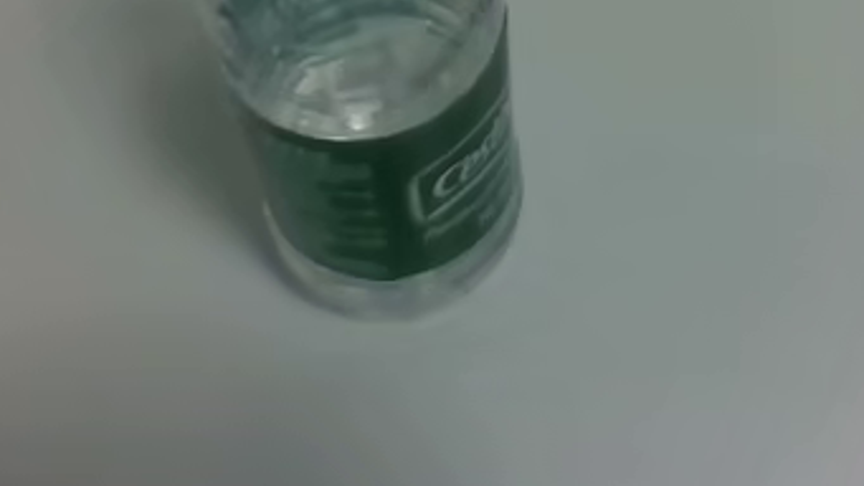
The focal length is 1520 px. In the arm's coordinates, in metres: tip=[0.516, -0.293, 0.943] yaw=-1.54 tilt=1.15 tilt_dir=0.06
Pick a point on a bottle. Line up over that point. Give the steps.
Bottle: at (361, 13)
Going straight down, the gripper lands: below the image
Gap right in the image ≈ -0.030 m
Gap up in the image ≈ 0.131 m
Image right, in the arm's axes = (cos(yaw), sin(yaw)) = (cos(-1.54), sin(-1.54)) = (0.031, -1.000)
Image up, in the arm's axes = (-sin(yaw), cos(yaw)) = (1.000, 0.031)
Move = gap right * image right + gap up * image up = -0.030 * (0.031, -1.000) + 0.131 * (1.000, 0.031) = (0.130, 0.034) m
Goal = tip + move = (0.516, -0.293) + (0.130, 0.034) = (0.646, -0.259) m
Distance to move = sqrt(0.130^2 + 0.034^2) = 0.134 m
Lined up before moving (within 0.02 m)? 0.134 >= 0.02, so no
